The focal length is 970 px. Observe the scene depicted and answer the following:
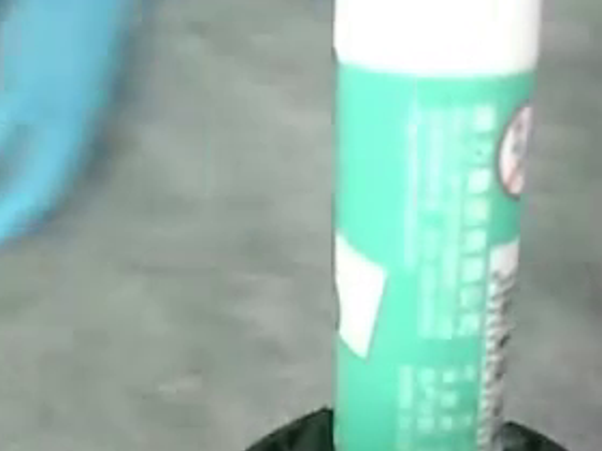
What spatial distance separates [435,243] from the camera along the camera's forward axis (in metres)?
0.107

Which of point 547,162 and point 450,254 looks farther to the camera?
point 547,162

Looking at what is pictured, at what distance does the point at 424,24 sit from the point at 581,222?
88 mm

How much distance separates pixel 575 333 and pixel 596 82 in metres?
0.047

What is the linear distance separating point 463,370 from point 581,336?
73 mm

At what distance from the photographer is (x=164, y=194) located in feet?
0.601

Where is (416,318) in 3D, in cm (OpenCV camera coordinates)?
(1.3, 1.1, 11.0)

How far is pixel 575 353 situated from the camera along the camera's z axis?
0.583 ft

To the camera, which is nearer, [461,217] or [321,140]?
[461,217]

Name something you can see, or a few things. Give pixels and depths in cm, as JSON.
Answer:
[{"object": "glue stick", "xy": [420, 192], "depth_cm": 10.5}]

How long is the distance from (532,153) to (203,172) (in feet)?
0.196

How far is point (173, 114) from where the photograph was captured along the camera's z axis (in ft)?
0.596

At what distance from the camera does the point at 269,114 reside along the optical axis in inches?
7.08

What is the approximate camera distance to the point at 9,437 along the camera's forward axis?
0.627ft

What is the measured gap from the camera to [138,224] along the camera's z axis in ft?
0.605

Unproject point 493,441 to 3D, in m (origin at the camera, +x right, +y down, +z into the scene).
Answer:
(0.024, 0.027, 0.120)

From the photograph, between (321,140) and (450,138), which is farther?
(321,140)

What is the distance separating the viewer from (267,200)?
0.181 m
